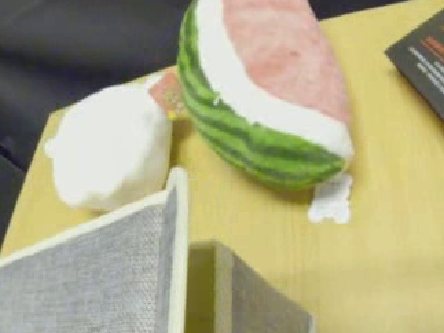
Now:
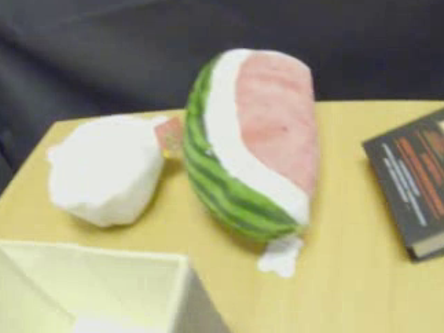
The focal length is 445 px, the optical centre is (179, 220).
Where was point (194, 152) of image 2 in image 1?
[200, 105]
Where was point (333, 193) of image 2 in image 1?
[370, 114]
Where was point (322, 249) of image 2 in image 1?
[376, 182]
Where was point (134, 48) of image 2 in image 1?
[106, 16]
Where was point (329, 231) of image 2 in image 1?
[378, 160]
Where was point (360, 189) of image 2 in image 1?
[400, 103]
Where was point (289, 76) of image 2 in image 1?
out of view
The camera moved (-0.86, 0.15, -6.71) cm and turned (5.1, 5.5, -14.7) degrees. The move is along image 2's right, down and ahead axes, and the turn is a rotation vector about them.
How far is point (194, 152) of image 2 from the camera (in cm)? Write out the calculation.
Match in image 1: (200, 105)
Lens distortion: too large to triangulate
Depth ≈ 46.2 cm
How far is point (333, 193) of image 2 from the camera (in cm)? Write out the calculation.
Match in image 1: (370, 114)
Lens distortion: too large to triangulate
Depth ≈ 50.5 cm
